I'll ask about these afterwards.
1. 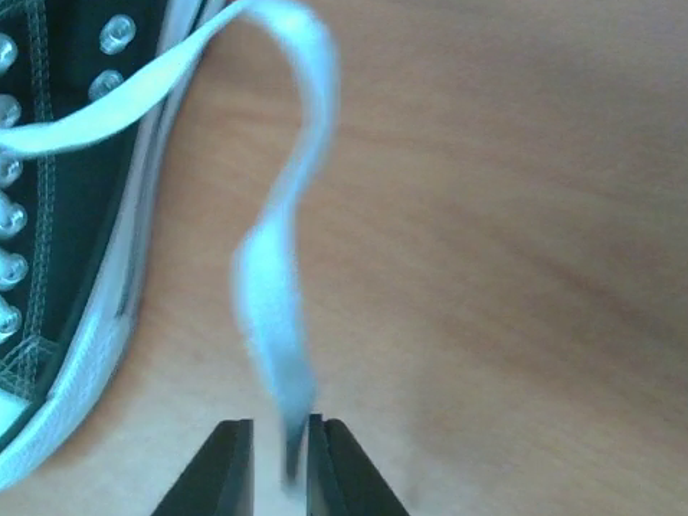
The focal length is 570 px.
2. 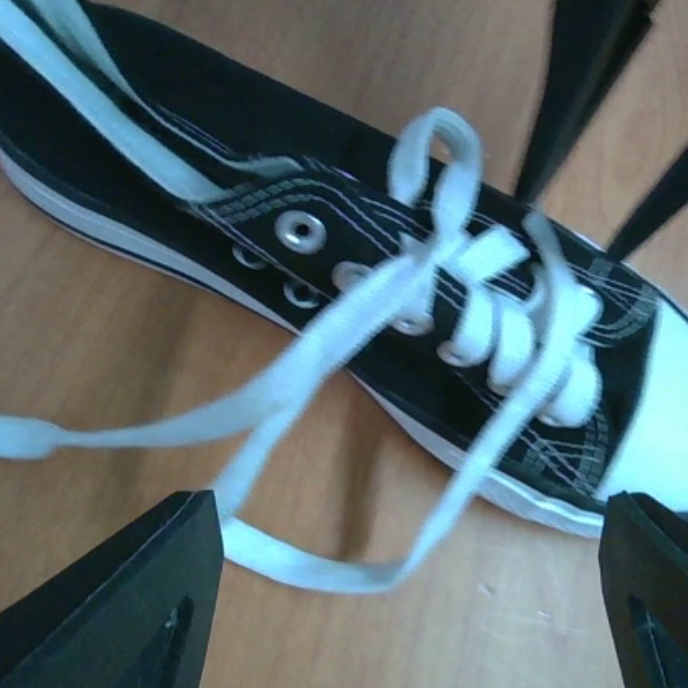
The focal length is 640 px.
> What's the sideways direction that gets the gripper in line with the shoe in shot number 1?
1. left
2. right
1
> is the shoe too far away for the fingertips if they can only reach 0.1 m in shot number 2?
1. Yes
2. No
2
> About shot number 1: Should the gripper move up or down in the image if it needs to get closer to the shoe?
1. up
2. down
1
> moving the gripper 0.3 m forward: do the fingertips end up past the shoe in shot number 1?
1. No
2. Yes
2
